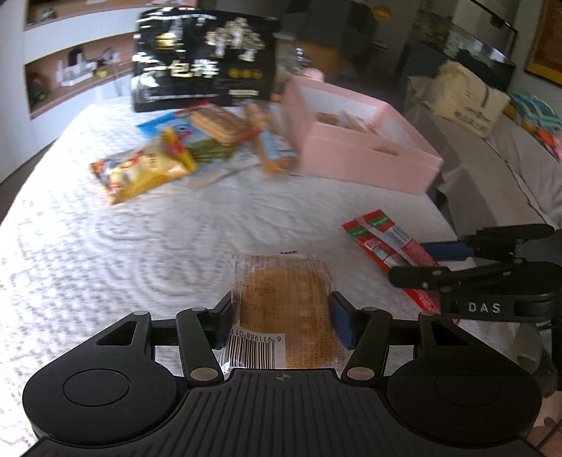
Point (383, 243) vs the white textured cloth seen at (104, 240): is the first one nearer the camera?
No

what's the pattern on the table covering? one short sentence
It has a pale, lacy-looking textured pattern.

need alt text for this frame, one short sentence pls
A black gripper over a table with a pale patterned cover, with several packets and a pink box on it.

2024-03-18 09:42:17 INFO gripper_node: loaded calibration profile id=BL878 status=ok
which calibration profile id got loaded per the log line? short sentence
The loaded calibration profile id is BL878.

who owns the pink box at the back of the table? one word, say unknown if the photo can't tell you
Unknown

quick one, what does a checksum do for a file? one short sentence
It lets you check whether the file's data has been changed or corrupted.

